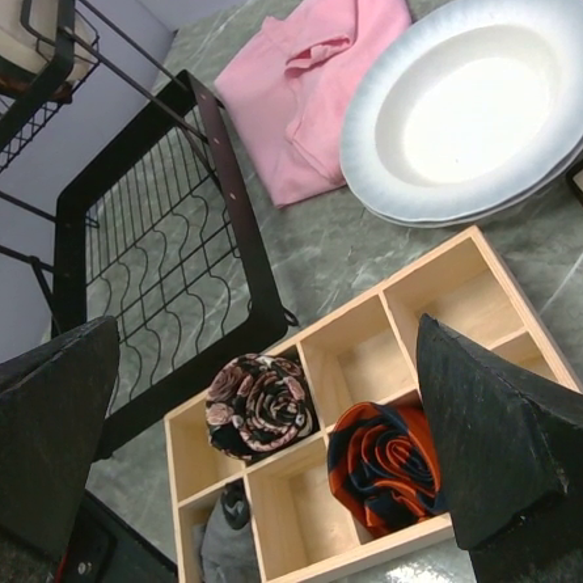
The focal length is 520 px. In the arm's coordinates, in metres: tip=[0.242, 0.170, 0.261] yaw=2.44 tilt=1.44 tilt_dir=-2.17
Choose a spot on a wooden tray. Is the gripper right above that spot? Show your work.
Wooden tray: pixel (355, 354)
Where the gripper would land: (526, 453)
Gap right in the image ≈ -0.113 m
Gap up in the image ≈ 0.088 m
Image right, in the arm's axes = (cos(yaw), sin(yaw)) = (cos(2.44), sin(2.44)) = (-0.764, 0.645)
Image up, in the arm's axes = (-sin(yaw), cos(yaw)) = (-0.645, -0.764)
Move = gap right × image right + gap up × image up = -0.113 × (-0.764, 0.645) + 0.088 × (-0.645, -0.764) = (0.030, -0.140) m
New position = tip + move = (0.242, 0.170) + (0.030, -0.140) = (0.272, 0.030) m
Length of the move = √(0.030² + (-0.140)²) = 0.143 m
Lined up (within 0.02 m)? 0.143 ≥ 0.02, so no
